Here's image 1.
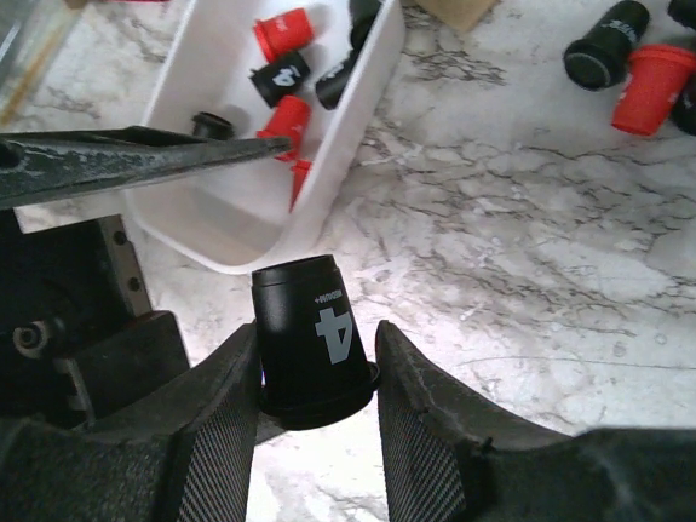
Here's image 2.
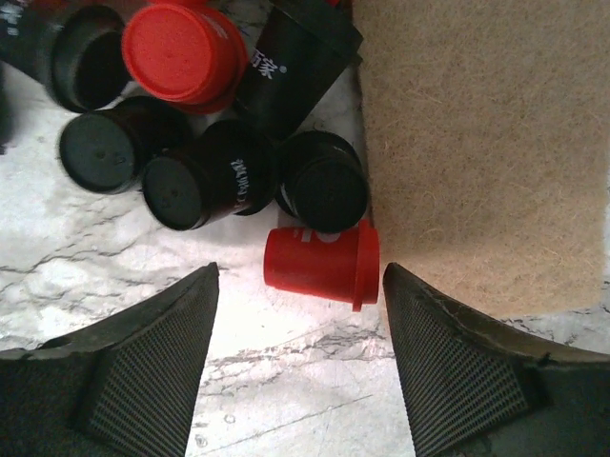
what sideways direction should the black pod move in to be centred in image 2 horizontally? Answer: right
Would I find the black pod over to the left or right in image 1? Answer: right
